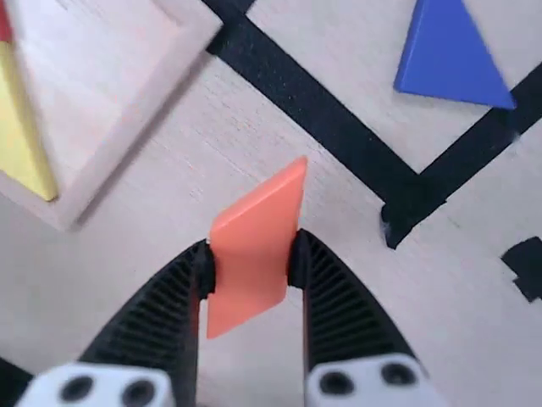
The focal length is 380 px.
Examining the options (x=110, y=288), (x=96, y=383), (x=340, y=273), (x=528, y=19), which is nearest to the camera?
(x=96, y=383)

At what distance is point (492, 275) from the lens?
0.631 ft

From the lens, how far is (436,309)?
0.201 meters

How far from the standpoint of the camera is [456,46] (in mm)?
141

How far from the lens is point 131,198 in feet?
0.586

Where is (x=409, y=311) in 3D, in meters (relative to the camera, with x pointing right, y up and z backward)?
(0.075, -0.059, -0.203)

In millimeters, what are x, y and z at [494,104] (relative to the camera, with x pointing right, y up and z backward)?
(88, 36, -149)

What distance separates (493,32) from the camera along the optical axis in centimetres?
14.6

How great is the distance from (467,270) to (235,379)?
14.1cm

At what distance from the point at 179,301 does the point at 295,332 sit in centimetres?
12.7

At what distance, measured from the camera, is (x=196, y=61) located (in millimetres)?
152

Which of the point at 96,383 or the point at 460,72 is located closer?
the point at 96,383

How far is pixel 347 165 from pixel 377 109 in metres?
0.026

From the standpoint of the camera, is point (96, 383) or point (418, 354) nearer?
point (96, 383)

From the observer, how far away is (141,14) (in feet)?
0.477

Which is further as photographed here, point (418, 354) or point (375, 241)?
point (418, 354)

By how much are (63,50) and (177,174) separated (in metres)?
0.065

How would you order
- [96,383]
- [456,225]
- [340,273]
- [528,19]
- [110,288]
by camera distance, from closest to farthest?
[96,383] → [340,273] → [528,19] → [456,225] → [110,288]

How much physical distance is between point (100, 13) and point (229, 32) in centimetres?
4.9

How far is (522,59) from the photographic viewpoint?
0.490ft

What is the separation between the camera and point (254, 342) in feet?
0.705

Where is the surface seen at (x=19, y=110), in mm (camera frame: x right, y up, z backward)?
(-102, 36, -160)
